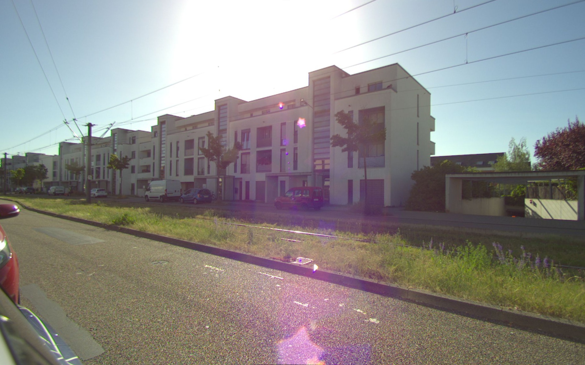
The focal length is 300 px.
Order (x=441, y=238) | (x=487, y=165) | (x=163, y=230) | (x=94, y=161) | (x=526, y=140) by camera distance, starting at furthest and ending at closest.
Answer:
1. (x=94, y=161)
2. (x=487, y=165)
3. (x=526, y=140)
4. (x=441, y=238)
5. (x=163, y=230)

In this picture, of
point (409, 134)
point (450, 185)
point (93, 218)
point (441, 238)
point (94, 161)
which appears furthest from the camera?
point (94, 161)

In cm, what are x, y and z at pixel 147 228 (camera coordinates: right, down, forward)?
(-425, 138, 921)

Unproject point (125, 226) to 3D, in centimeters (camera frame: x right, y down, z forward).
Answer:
(-546, 147, 1025)

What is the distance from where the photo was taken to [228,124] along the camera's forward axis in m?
39.0

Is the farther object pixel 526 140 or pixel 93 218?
pixel 526 140

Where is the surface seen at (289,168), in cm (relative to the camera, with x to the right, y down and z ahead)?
(19, -139, 3250)

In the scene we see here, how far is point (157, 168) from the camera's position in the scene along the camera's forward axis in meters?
50.6

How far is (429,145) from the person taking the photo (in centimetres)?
3446

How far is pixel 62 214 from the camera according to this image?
1490 centimetres

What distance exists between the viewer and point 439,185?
22.0 metres

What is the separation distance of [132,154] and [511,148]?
6855 cm

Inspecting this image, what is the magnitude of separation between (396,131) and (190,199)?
2058 centimetres

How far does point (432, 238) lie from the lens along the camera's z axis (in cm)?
900

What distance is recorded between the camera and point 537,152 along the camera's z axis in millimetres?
28528

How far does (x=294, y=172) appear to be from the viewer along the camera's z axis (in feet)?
105

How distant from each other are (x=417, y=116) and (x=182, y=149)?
1297 inches

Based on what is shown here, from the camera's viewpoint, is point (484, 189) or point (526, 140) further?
point (526, 140)

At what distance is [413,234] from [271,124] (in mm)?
26751

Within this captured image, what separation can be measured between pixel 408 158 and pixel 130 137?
5393 centimetres

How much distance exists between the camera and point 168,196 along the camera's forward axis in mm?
33955

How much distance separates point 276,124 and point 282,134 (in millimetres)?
1331

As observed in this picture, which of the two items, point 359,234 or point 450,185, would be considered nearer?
point 359,234
